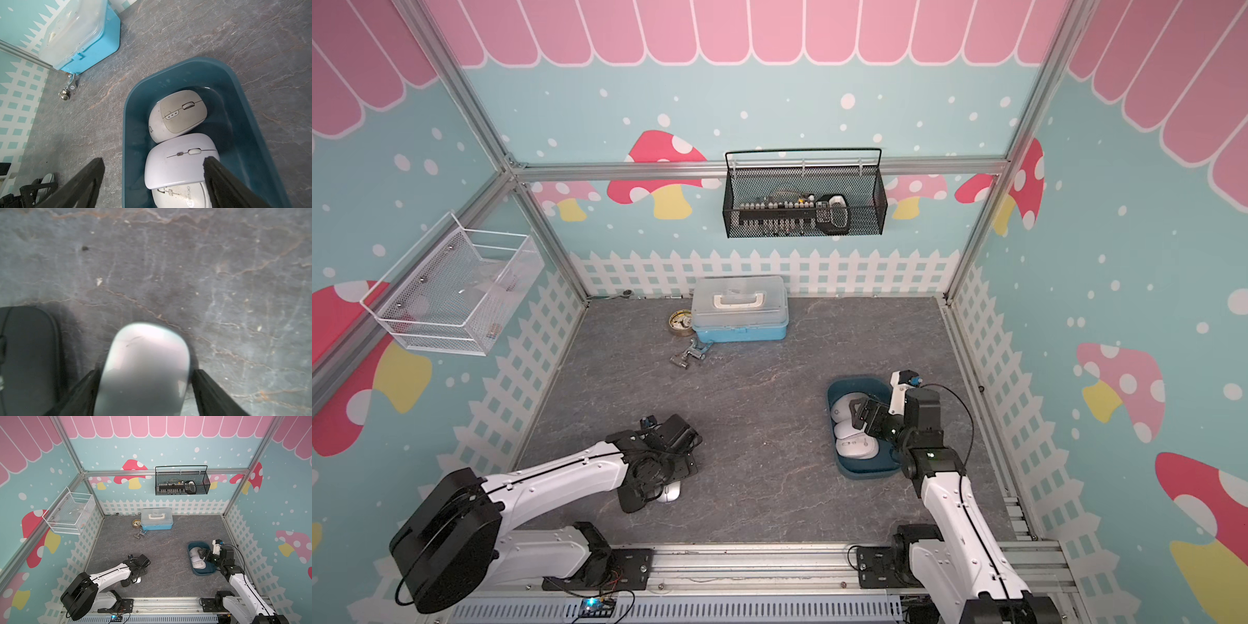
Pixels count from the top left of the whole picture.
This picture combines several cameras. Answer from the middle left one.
Does the robot need to move its hand up or down, as its camera sees things, to point at the black mouse seen at [16, 358]? Up.
The black mouse seen at [16, 358] on the left side of the tool? Yes or no? Yes.
